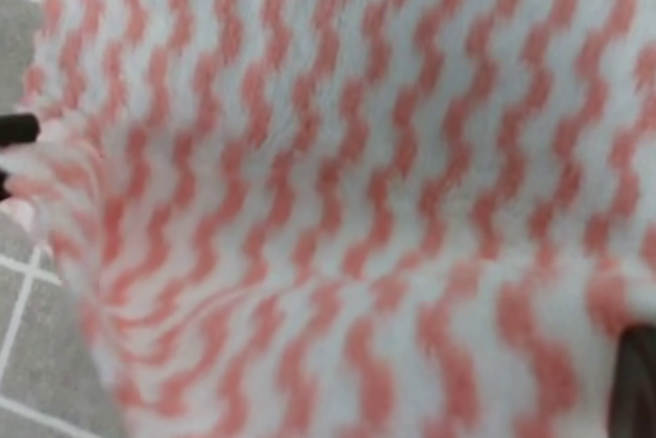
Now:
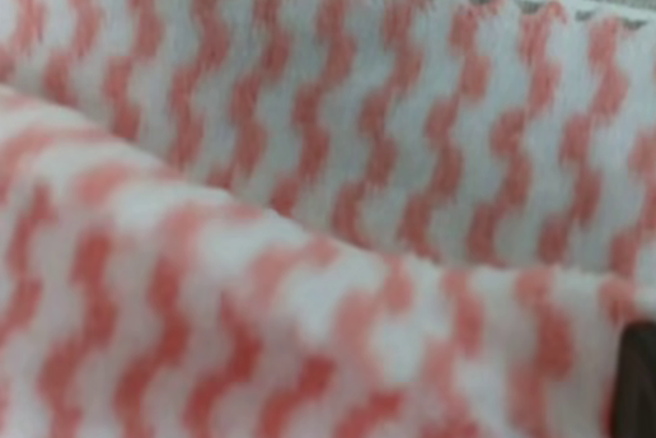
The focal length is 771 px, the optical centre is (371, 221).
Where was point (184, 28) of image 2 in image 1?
out of view
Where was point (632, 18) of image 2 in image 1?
out of view
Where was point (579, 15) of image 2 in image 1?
out of view
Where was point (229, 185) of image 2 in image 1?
[383, 15]
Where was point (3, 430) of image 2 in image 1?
hidden
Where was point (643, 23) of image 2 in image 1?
out of view
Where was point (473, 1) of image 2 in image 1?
out of view
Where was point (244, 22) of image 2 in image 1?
out of view
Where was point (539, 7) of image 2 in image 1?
out of view
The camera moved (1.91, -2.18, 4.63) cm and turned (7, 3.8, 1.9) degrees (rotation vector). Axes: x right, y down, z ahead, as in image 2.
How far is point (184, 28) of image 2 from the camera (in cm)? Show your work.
In image 1: out of view, so can't triangulate
Depth by eye ≈ 17.8 cm
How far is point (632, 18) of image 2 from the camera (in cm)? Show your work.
In image 1: out of view, so can't triangulate
Depth by eye ≈ 16.7 cm
